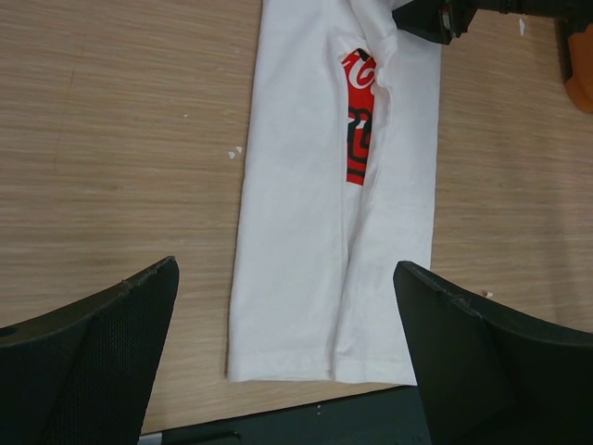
Question: After a 9 inches push forward along its pointing axis, is the end effector still shy of the white cloth at x=324, y=238? Answer yes or no.
Answer: No

